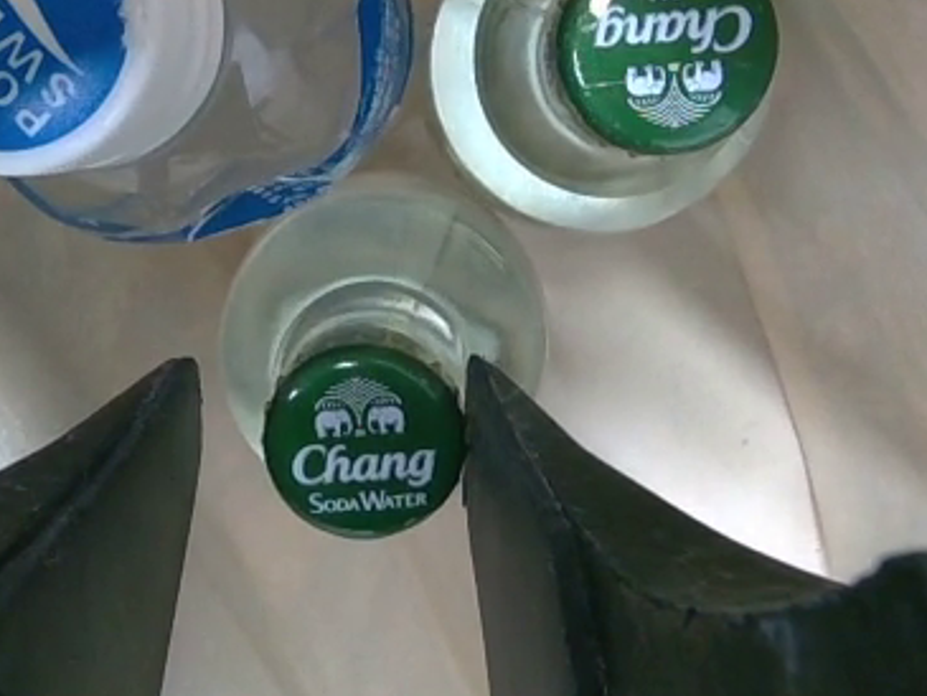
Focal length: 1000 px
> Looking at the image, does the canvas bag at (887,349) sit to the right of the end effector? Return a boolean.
True
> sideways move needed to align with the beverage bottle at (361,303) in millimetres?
Taken left-right from the claw, the beverage bottle at (361,303) is located 5 millimetres to the right.
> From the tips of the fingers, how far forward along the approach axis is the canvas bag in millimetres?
Along where the gripper points, the separation between its tips and the canvas bag is 52 millimetres.
